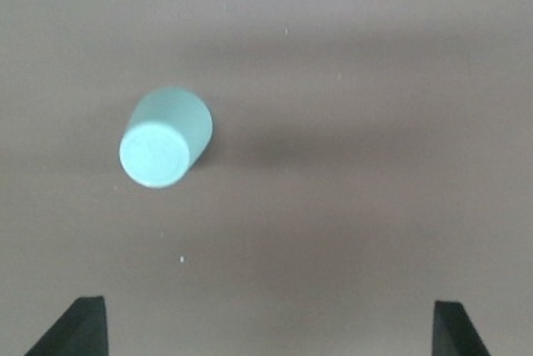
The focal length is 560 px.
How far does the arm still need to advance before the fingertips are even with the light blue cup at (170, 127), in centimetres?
28.3 cm
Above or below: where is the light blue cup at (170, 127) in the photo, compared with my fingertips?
above
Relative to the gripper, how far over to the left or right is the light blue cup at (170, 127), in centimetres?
9.9 cm to the left
